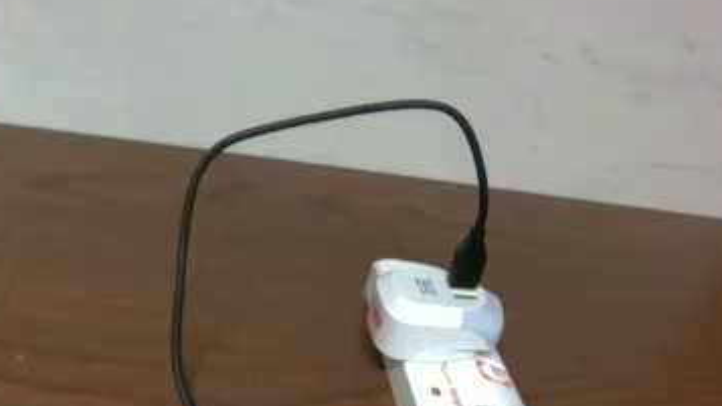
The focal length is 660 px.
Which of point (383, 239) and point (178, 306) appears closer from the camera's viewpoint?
point (178, 306)

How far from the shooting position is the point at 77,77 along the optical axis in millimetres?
560

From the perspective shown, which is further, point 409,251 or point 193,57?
point 193,57

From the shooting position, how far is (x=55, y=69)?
555 mm

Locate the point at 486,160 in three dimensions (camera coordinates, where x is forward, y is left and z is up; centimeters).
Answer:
(66.0, -11.9, 4.0)

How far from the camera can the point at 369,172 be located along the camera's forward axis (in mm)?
632

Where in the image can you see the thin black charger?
[178, 297]

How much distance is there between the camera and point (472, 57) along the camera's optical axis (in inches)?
24.13

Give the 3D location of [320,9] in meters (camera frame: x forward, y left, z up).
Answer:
(0.573, 0.036, 0.163)

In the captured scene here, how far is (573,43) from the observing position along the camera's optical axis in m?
0.622

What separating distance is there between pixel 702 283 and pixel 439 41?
0.297m

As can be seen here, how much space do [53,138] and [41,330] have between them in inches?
10.94

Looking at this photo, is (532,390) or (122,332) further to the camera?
(532,390)

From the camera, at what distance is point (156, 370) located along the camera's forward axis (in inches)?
13.10

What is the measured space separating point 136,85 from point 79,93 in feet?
0.166

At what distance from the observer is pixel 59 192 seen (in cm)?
48.1

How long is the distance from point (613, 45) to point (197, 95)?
37.6 cm

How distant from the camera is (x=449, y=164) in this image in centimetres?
65.6
